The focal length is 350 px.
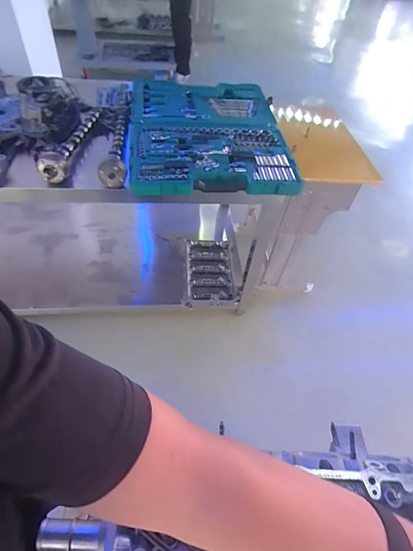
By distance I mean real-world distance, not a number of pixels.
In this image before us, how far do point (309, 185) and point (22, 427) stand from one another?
1332 mm

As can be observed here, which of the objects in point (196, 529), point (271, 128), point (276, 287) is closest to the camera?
point (196, 529)

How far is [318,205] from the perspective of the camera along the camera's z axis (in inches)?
55.68

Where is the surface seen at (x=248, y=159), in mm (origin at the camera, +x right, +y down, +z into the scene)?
(141, -392, 1180)

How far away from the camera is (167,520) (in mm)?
202

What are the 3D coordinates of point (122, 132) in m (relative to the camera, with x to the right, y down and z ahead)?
(-0.318, -0.544, 1.328)

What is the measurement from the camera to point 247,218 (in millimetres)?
2117

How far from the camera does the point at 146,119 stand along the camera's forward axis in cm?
136.6

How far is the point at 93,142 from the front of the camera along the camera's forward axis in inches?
49.71

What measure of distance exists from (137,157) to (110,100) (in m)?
0.67

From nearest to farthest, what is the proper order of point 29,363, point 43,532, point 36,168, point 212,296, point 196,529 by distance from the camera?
point 29,363
point 196,529
point 43,532
point 36,168
point 212,296

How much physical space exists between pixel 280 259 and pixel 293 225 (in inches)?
8.75

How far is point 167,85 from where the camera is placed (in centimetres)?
150.2

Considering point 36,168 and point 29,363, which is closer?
point 29,363

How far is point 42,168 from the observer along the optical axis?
1038 mm

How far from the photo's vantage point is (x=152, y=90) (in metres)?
1.49

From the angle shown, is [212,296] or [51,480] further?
[212,296]

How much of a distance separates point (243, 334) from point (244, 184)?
40.81 inches

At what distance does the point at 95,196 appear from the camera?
3.692ft

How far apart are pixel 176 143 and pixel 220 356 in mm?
1200

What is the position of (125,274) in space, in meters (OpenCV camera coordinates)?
(-0.417, -0.006, 1.789)

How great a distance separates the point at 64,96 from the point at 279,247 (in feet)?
3.51

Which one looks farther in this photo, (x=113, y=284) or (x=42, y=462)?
(x=113, y=284)
